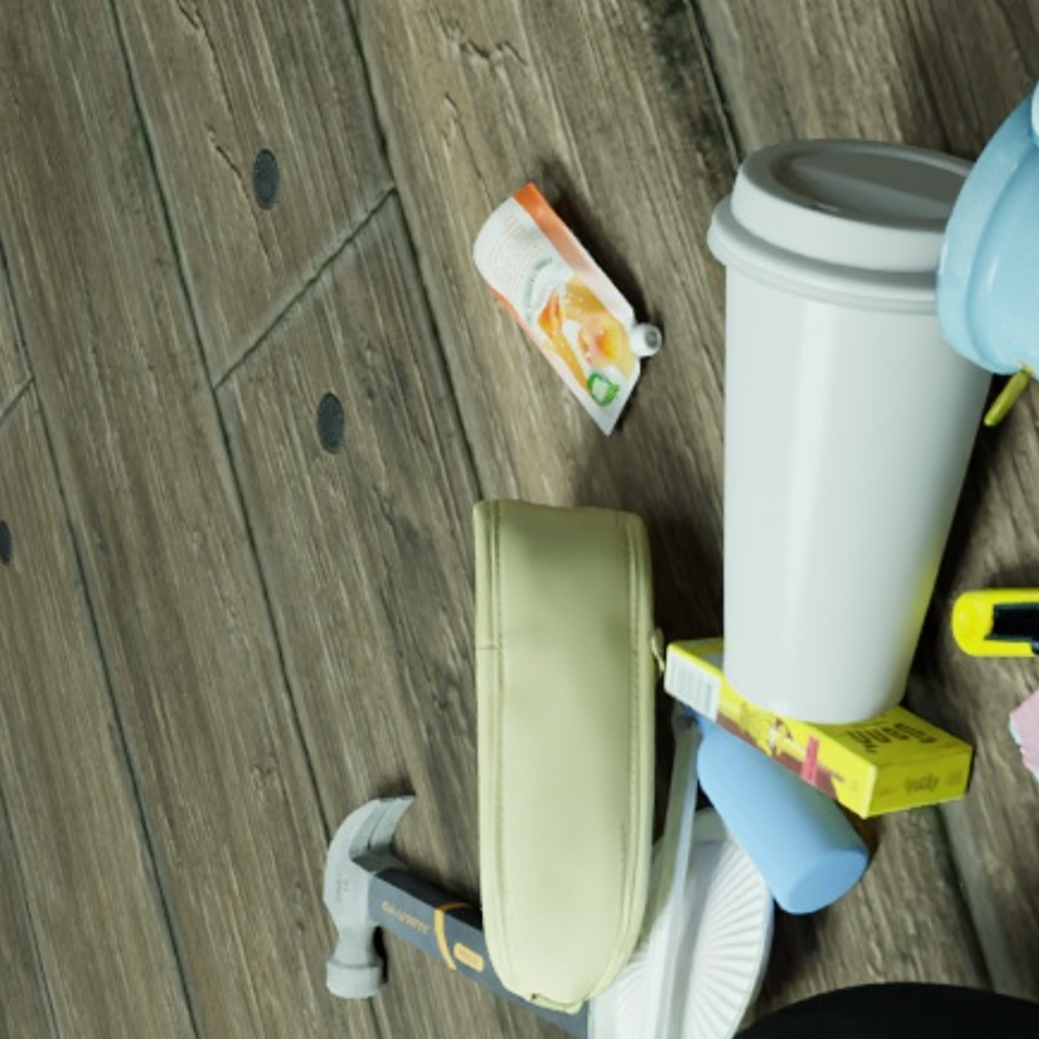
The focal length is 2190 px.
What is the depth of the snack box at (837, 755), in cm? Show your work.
Opposite edges: (663, 678), (967, 790)
True span across the view ~ 14.6 cm
Span in pixels = sqrt((967 - 663)**2 + (790 - 678)**2) = 324 px
Distance from the camera = focal length * true span / span in pixels = 2190 * 14.6 / 324 = 98.7 cm
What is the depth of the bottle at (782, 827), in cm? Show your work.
Opposite edges: (701, 715), (827, 908)
True span across the view ~ 10.9 cm
Span in pixels = sqrt((827 - 701)**2 + (908 - 715)**2) = 230 px
Distance from the camera = focal length * true span / span in pixels = 2190 * 10.9 / 230 = 103.8 cm
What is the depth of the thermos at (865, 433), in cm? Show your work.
Opposite edges: (843, 139), (865, 720)
True span across the view ~ 24.1 cm
Span in pixels = sqrt((865 - 843)**2 + (720 - 139)**2) = 581 px
Distance from the camera = focal length * true span / span in pixels = 2190 * 24.1 / 581 = 90.8 cm
